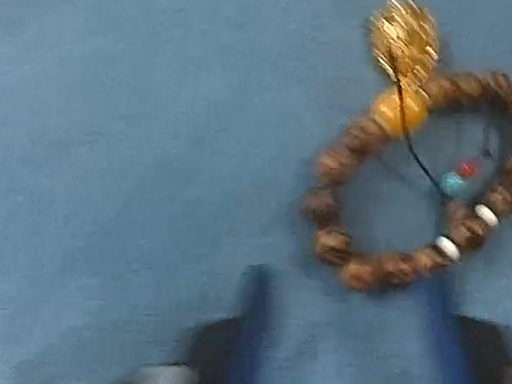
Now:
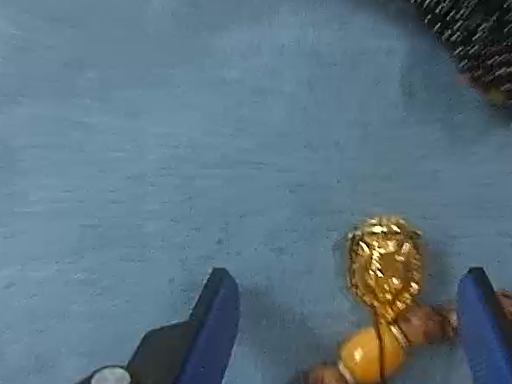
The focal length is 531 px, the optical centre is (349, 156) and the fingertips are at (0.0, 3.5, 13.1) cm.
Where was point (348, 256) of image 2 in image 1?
[373, 33]
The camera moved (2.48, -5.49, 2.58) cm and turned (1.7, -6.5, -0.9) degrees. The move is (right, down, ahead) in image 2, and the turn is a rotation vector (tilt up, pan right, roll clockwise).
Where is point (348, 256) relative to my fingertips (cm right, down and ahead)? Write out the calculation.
In image 1: (373, 33)
Lens distortion: small
Without the rotation = (373, 33) rotated by (-1.7, 6.5, 0.9) degrees = (435, 49)
Shift in y = 49 − 256 = -207 px
Pixels from centre = 49 − 156 = -107 px
Depth = (focal length × move down − pixels from centre × move ahead) ÷ shift = (531 × (-5.49) − (-107) × 2.58) ÷ (-207) = (-2915.19 − (-276.06)) ÷ (-207) = -2639.13 ÷ (-207) = 12.7 cm
Right of the camera = (x − centre x) × depth ÷ focal length = (348 − 349) × 12.7 ÷ 531 = 0.0 cm
Down from the camera = (y − centre y) × depth ÷ focal length = (256 − 156) × 12.7 ÷ 531 = 2.4 cm
From the fingertips = (right, down, depth) − fingertips = (0.0, 2.4, 12.7) − (0.0, 3.5, 13.1) = (0.0, -1.1, -0.4) cm
Would closing now pinch that exact spot? maybe
